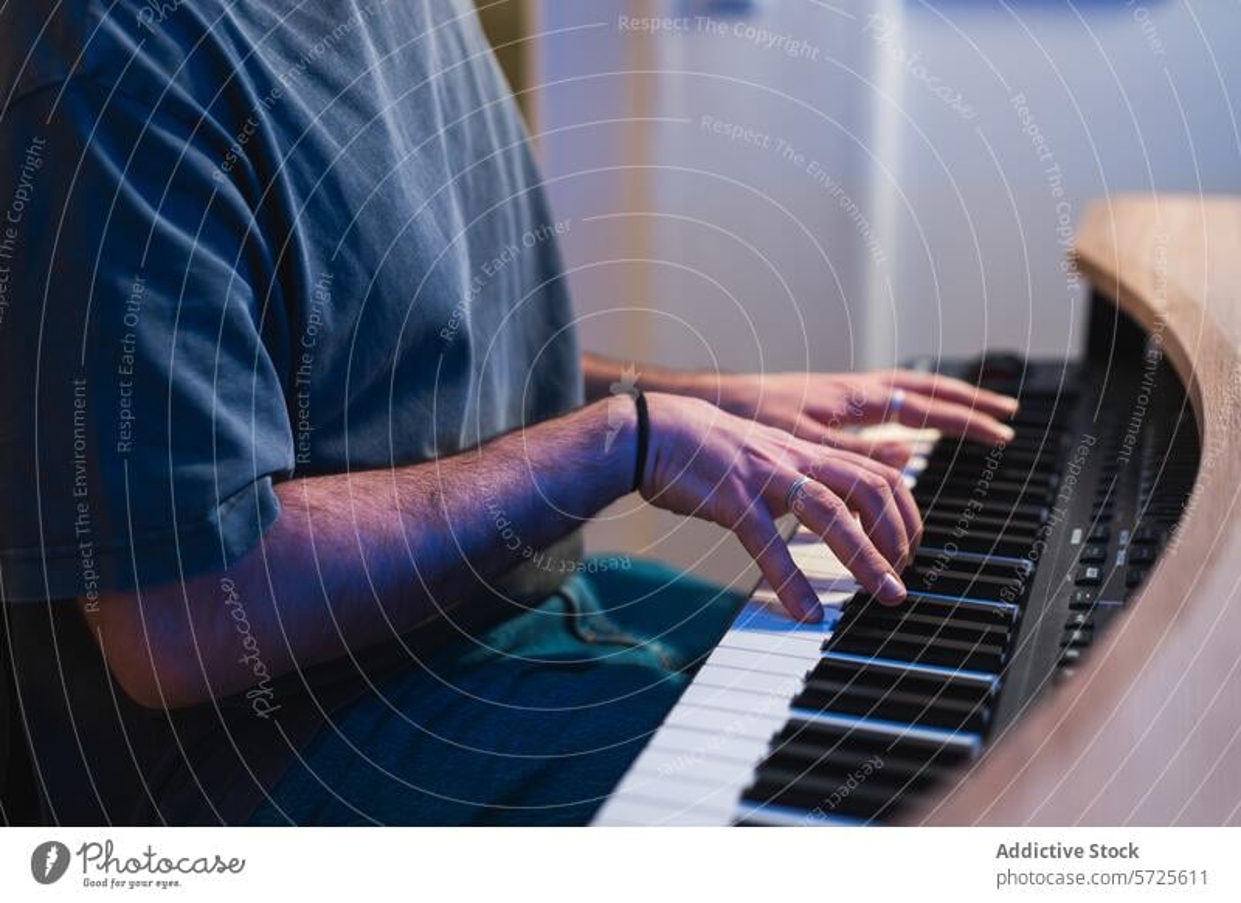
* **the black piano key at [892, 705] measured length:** 0.087 meters
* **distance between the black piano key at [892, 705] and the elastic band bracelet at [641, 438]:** 0.207 meters
